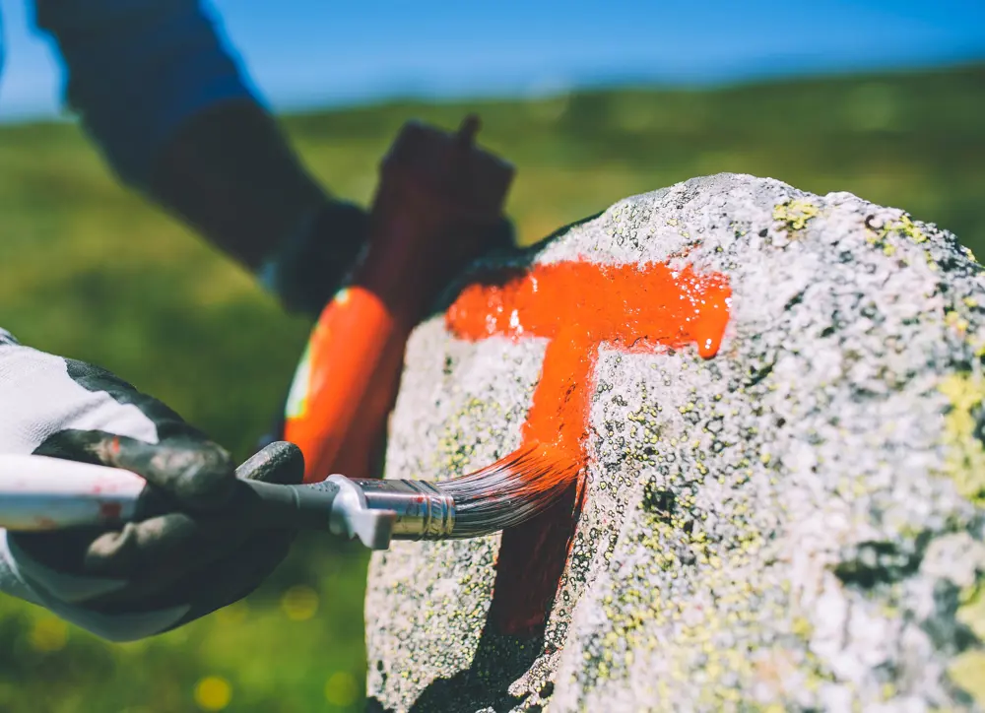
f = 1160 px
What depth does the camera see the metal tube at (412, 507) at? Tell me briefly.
The camera is 53.6 cm from the metal tube at (412, 507).

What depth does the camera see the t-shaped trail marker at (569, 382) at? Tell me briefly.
The camera is 60.5 cm from the t-shaped trail marker at (569, 382).

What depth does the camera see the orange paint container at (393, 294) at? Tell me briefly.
The camera is 77.2 cm from the orange paint container at (393, 294).

